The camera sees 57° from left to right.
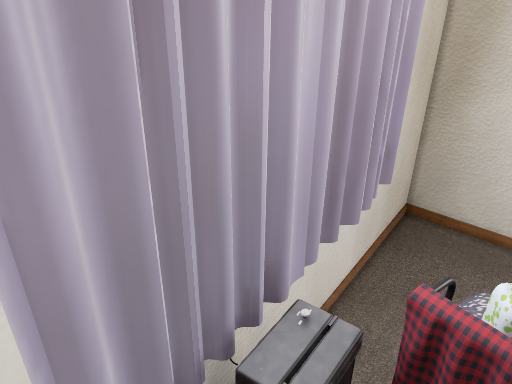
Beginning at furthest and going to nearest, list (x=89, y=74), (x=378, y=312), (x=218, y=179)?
(x=378, y=312), (x=218, y=179), (x=89, y=74)

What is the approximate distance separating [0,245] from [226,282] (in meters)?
0.649

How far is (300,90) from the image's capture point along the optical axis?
1311 mm

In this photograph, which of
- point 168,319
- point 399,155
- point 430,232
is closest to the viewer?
point 168,319

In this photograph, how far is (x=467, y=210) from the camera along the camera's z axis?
302.9 cm

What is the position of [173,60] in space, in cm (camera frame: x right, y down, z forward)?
(-15.0, -23.9, 86.4)

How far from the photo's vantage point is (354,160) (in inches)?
73.56

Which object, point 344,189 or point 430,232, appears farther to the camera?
point 430,232

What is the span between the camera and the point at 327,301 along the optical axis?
2457mm

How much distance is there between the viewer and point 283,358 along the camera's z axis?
4.067 ft

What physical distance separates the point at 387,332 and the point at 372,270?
18.36 inches

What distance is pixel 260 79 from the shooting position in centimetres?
111.3

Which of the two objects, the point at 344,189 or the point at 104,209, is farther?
the point at 344,189

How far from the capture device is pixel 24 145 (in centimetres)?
67.3

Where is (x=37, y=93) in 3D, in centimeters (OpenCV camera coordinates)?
(-30.6, -13.8, 66.5)

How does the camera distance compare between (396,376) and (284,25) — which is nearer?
(284,25)

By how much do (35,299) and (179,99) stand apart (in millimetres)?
438

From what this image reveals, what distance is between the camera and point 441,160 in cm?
298.8

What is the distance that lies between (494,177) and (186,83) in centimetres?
243.8

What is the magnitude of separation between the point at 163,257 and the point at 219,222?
159mm

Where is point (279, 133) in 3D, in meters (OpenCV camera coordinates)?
(0.064, -0.160, 1.300)

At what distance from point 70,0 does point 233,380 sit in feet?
4.958

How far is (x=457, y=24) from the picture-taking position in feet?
8.535
